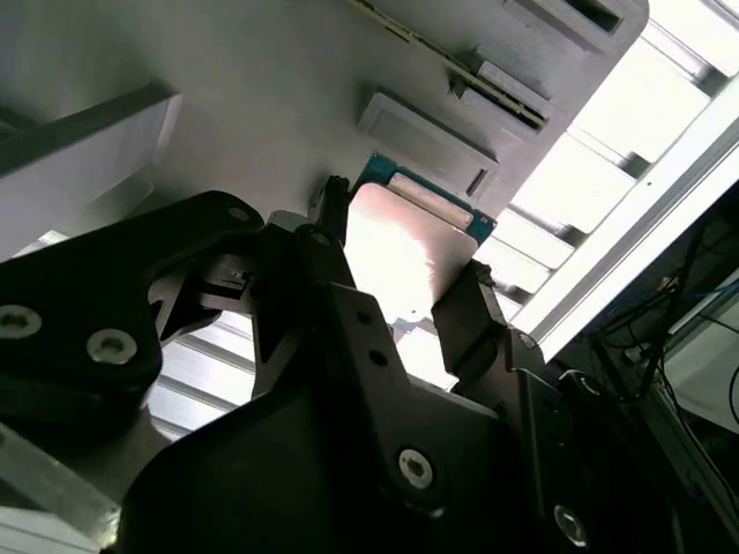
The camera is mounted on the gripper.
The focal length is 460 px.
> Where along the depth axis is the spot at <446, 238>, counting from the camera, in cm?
About 14.1 centimeters.
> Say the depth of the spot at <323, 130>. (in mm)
Estimated at 189 millimeters.
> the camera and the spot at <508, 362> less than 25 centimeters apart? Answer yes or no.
yes
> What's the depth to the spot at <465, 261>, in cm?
14.5 centimeters, roughly.
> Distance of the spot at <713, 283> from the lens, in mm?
Maybe 1137 millimeters.
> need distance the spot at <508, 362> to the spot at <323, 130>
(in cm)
That's roughly 12.5 centimeters.
